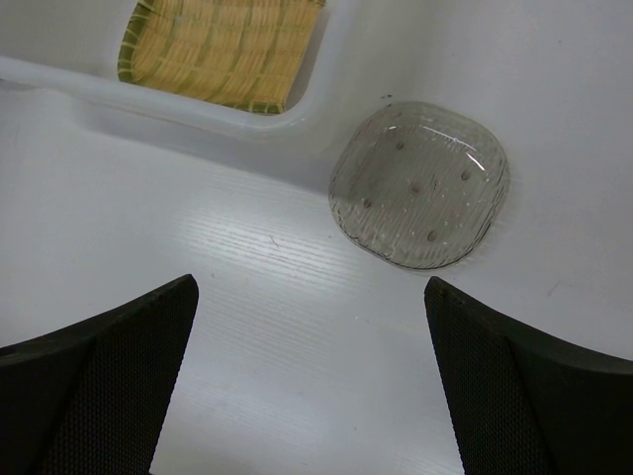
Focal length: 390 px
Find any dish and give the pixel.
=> (419, 183)
